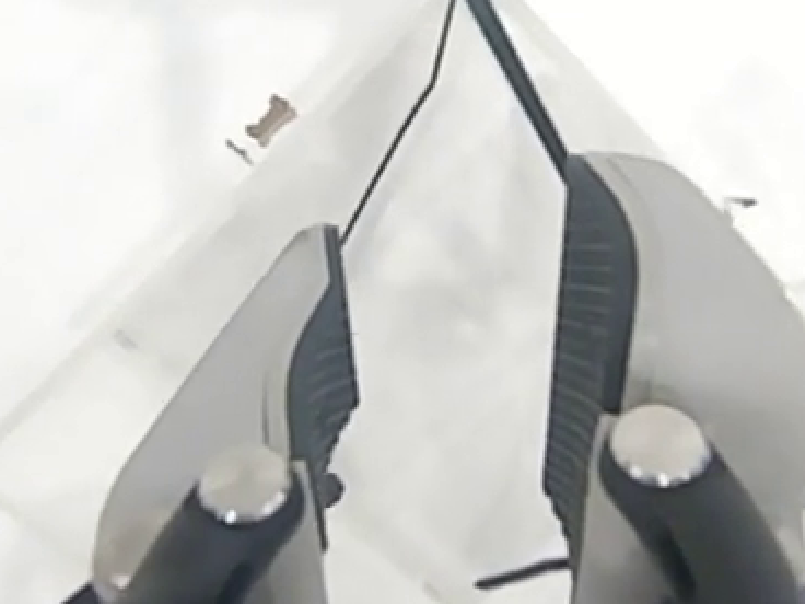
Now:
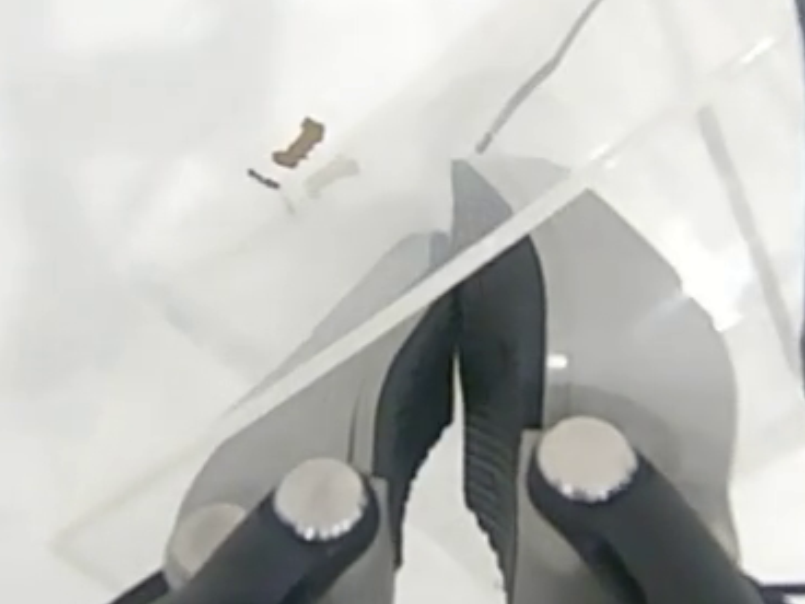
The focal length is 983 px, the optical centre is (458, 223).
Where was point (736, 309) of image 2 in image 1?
hidden
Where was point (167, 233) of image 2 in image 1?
[159, 197]
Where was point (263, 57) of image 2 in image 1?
[233, 42]
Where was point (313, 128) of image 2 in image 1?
[280, 103]
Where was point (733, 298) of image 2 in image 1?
hidden
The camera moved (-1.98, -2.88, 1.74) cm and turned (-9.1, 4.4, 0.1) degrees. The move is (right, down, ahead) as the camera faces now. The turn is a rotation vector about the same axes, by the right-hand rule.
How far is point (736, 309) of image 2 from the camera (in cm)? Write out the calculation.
Same point in image 1: hidden, so can't triangulate
Depth by eye ≈ 14.1 cm
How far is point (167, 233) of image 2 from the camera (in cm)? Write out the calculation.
Same point in image 1: (159, 197)
Lens distortion: small
Corrected for the turn = (159, 197) rotated by (9.1, -4.4, -0.1) degrees = (68, 36)
Parallax in y = 36 - 233 = -197 px
Pixels from centre = 36 - 223 = -187 px
Depth = (focal length * move down - pixels from centre * move ahead) / parallax = (983 * (-2.88) - (-187) * 1.74) / (-197) = (-2831.04 - (-325.38)) / (-197) = -2505.66 / (-197) = 12.7 cm
